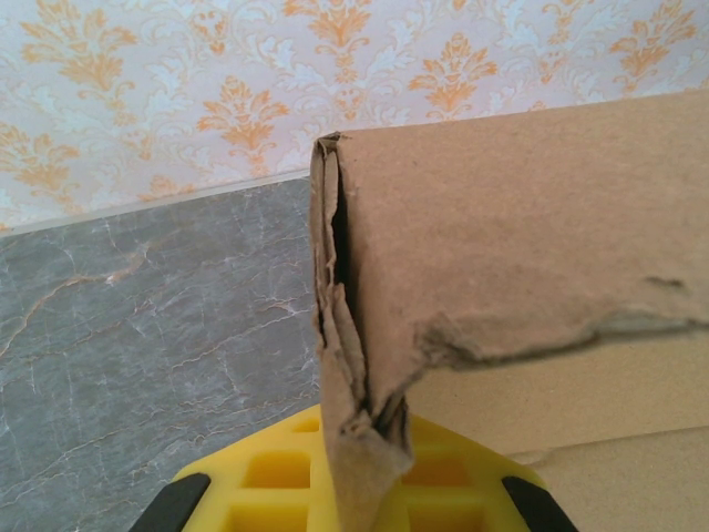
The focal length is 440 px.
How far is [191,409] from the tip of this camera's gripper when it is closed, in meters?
0.151

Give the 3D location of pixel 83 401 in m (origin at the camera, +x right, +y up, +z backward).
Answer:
(-0.137, -0.070, -0.223)

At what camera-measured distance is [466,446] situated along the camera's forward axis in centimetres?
7.2

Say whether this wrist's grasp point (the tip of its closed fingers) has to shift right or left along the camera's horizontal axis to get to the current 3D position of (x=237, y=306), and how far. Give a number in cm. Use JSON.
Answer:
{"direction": "left", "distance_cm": 6.4}

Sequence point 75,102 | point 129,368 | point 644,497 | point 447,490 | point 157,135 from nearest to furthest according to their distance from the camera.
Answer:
point 447,490, point 644,497, point 129,368, point 75,102, point 157,135

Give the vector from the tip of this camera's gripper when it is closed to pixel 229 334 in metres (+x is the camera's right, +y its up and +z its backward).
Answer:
(-0.066, -0.002, -0.144)

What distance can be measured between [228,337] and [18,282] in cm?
15.0

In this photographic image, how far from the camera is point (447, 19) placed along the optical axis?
0.260 metres

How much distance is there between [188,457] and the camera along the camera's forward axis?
0.667ft

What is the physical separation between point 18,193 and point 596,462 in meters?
0.380

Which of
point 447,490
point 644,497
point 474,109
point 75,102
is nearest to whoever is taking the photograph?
point 447,490

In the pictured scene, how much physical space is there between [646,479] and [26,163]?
38.5 cm

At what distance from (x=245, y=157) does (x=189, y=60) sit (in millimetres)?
76

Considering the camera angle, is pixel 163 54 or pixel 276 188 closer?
pixel 163 54

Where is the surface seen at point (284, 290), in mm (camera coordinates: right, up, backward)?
(-37, -14, -251)

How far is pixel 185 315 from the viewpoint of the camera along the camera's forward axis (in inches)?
9.72

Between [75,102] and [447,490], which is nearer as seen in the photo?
[447,490]

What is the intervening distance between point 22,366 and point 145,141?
0.153 meters

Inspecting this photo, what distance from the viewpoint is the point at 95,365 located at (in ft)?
0.768

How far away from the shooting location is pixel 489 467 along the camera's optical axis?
0.215ft

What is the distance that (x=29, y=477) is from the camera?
0.670ft

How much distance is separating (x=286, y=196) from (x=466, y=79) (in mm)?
147

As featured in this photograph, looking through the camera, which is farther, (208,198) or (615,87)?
(615,87)

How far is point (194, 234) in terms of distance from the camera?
0.281m

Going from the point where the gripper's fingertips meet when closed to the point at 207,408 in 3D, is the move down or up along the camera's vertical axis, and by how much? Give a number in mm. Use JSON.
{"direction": "down", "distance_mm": 35}

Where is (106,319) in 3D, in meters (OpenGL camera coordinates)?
(-0.140, -0.030, -0.250)

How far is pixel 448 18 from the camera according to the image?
10.22 inches
